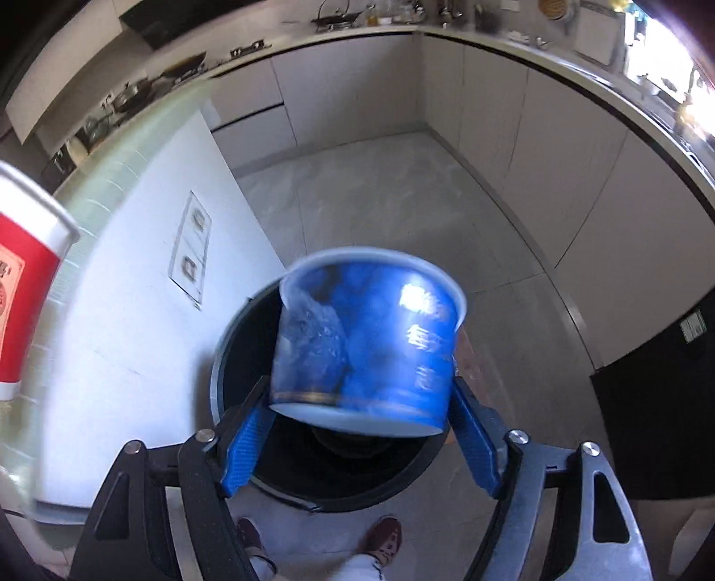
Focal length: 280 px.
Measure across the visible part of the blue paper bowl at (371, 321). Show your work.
Real size ≈ 6.2 cm
Edge pixels: (279, 328), (452, 353)
Apparent size = √((452 - 279)² + (353 - 328)²) = 175 px
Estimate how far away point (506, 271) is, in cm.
99.6
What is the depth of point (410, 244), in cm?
113.2
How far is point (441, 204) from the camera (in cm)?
121.7
